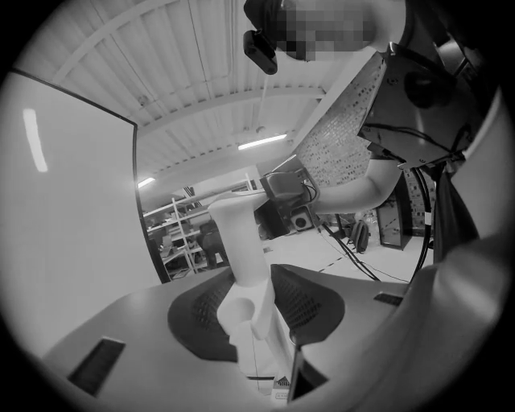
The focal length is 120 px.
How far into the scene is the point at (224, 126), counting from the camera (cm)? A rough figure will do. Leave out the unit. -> 227
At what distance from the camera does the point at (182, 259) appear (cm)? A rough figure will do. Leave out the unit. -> 281
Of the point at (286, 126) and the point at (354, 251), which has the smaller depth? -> point at (354, 251)
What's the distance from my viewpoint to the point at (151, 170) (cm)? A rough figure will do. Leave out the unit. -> 267
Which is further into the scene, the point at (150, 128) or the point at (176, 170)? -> point at (176, 170)
